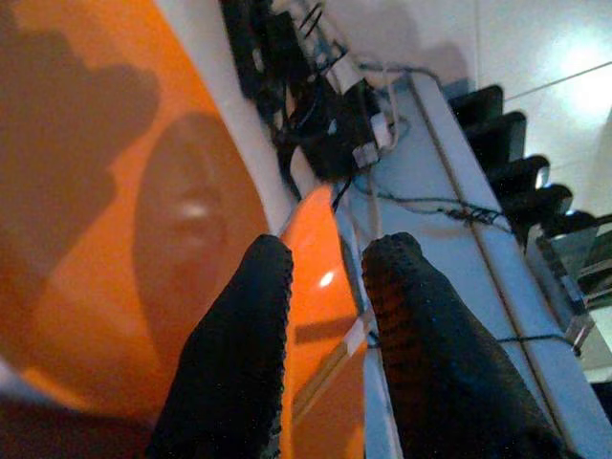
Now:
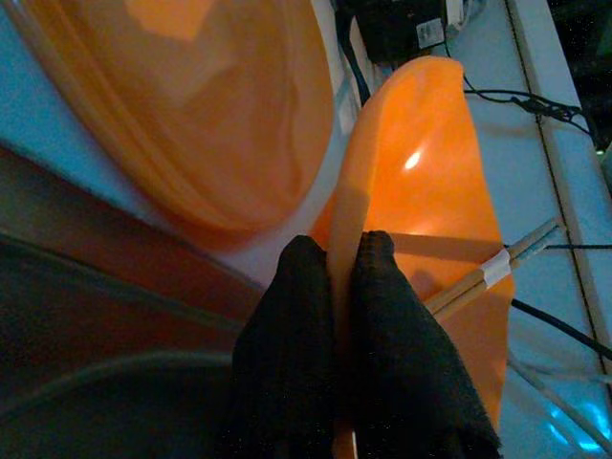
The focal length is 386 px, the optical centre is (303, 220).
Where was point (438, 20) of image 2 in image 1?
[370, 145]
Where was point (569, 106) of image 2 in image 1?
[490, 210]
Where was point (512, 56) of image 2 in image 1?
[438, 169]
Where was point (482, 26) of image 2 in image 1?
[410, 145]
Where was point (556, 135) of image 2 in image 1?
[484, 234]
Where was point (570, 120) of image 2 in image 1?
[492, 222]
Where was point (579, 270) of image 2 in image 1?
[528, 362]
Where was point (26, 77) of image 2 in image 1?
out of view
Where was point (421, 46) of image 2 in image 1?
[359, 166]
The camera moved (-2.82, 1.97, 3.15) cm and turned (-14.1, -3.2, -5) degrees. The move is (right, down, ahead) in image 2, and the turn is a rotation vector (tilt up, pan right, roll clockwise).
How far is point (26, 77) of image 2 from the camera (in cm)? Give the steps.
Match in image 1: out of view, so can't triangulate
Estimated depth ≈ 8.5 cm
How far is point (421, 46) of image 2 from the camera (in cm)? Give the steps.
Match in image 1: (359, 166)
Lens distortion: small
Corrected for the turn = (359, 166) rotated by (14.1, 3.2, 5) degrees = (395, 69)
Shift in x = 395 - 421 = -26 px
Pixels from centre = 395 - 303 = 92 px
Depth = (focal length × move right - pixels from centre × move ahead) / shift = (386 × (-2.82) - 92 × 3.15) / (-26) = (-1088.52 - 289.8) / (-26) = -1378.32 / (-26) = 53.0 cm
